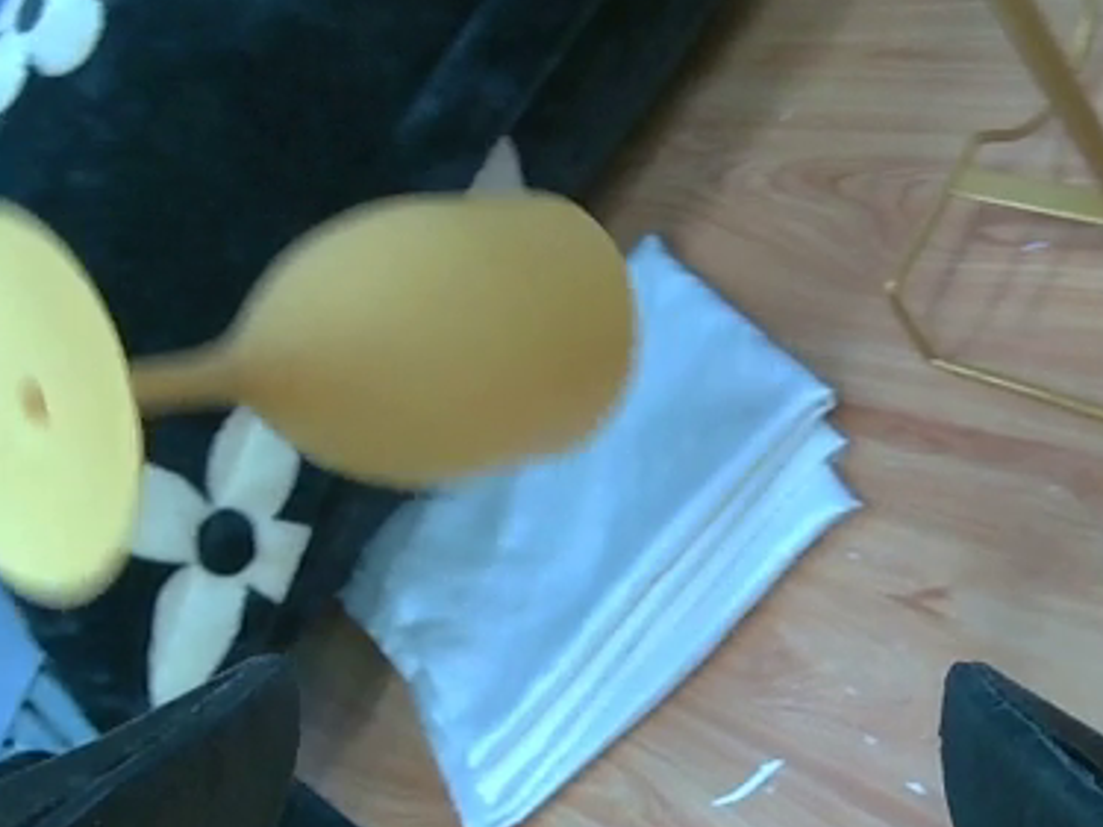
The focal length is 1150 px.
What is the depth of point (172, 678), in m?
0.49
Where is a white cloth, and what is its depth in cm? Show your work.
Location: (545, 598)
Opposite edges: (419, 704), (775, 348)
Apparent size = sqrt((775 - 419)**2 + (704 - 348)**2) = 503 px
Physical size ~ 23.2 cm
Distance = focal length * physical size / apparent size = 1150 * 23.2 / 503 = 53.0 cm
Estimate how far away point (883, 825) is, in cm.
41.3
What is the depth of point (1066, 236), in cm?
44.7
